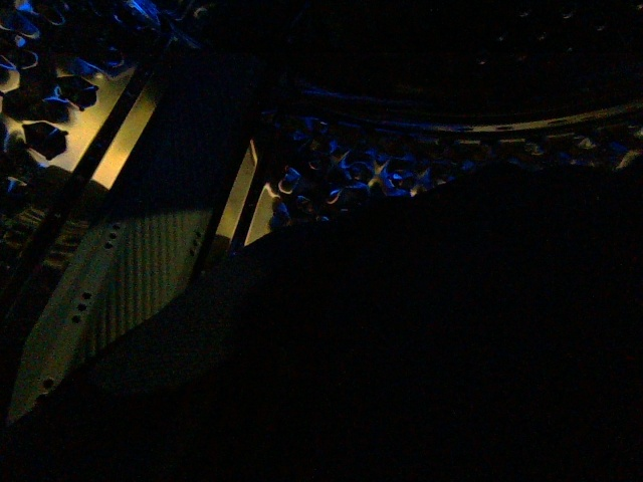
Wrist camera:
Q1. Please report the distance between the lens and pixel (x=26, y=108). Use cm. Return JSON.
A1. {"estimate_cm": 20.2}

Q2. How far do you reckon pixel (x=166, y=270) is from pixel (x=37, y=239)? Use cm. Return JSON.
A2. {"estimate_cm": 6.3}

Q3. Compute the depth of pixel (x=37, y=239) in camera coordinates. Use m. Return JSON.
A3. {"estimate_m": 0.186}

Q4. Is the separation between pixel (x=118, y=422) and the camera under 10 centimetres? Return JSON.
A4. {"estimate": true}

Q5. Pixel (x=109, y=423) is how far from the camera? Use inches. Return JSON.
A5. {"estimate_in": 2.5}

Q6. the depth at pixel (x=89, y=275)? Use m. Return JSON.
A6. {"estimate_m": 0.169}

